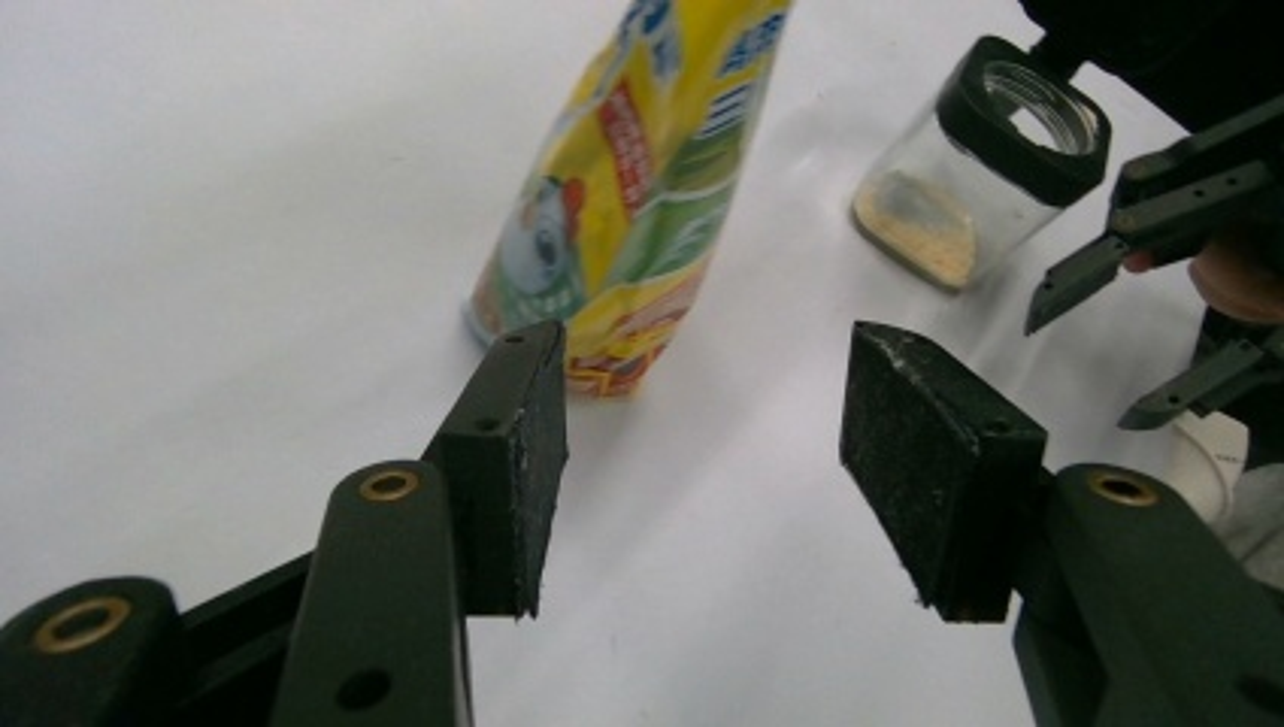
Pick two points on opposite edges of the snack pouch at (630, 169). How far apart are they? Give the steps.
Real span ≈ 4.9 cm
Edges: (551, 130), (725, 217)
Span in the image = √((725 − 551)² + (217 − 130)²) = 195 px
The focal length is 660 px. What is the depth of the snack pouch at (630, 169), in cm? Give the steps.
Depth = focal length × real span ÷ span in the image = 660 × 4.9 ÷ 195 = 16.6 cm
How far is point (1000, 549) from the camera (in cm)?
7.6
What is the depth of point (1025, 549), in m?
0.074
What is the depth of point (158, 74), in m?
0.240
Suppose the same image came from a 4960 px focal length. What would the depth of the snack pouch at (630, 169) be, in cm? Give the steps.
Depth = focal length × real span ÷ span in the image = 4960 × 4.9 ÷ 195 = 124.6 cm
